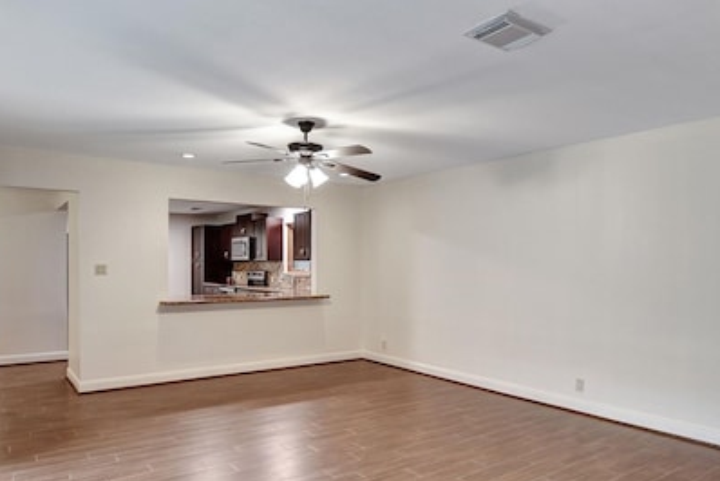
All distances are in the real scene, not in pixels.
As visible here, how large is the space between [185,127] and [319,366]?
12.4ft

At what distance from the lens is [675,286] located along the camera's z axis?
14.0ft

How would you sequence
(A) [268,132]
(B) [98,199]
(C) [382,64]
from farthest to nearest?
(B) [98,199] → (A) [268,132] → (C) [382,64]

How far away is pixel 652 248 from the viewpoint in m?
4.42

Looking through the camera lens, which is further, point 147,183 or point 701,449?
point 147,183

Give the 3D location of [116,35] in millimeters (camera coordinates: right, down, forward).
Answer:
(-1201, -1006, 2670)

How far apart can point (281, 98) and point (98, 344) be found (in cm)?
356

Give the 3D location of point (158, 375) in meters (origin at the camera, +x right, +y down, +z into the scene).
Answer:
(-2.26, 1.52, 5.84)

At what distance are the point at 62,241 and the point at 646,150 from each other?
7.20 metres

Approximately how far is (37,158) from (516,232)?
488 centimetres

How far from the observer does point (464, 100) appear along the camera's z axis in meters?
3.67

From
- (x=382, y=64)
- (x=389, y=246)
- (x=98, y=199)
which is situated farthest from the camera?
(x=389, y=246)

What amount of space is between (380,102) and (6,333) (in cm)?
612

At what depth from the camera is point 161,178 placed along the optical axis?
19.6ft

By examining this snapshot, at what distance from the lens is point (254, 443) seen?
3.90 m

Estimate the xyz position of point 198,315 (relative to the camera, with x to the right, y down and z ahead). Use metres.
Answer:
(-1.91, 0.89, 6.19)

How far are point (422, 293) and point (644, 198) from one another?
286cm

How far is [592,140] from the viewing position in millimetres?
4826

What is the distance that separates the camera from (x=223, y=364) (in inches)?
250

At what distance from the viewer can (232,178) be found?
21.3 ft

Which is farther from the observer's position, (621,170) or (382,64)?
(621,170)

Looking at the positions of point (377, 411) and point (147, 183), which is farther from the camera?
point (147, 183)

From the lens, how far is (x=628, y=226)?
4592 millimetres
